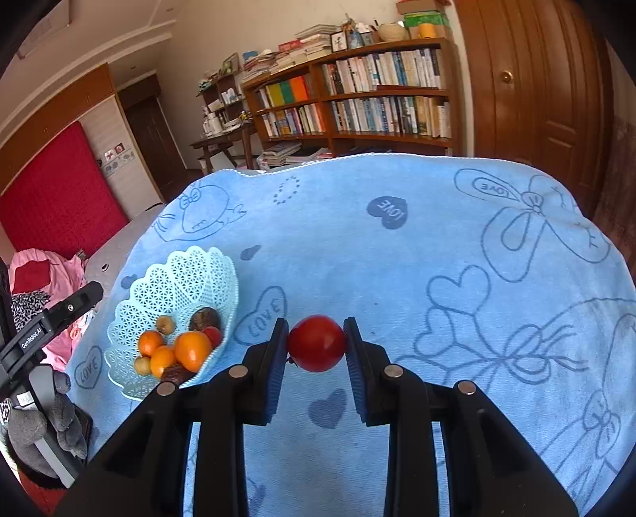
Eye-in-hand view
Operator: camera to the spot at (436, 192) distance pls
Robot: 35.1 cm
Operator: What's the camera depth reading for the spot at (180, 157)?
Robot: 465.6 cm
Operator: The spot at (223, 147) or the spot at (198, 242), which one's closer?
Robot: the spot at (198, 242)
Operator: i need the depth for the spot at (419, 297)
Robot: 23.4 cm
Operator: How far off is the spot at (436, 192) from the spot at (416, 118)?
Robot: 98.6 cm
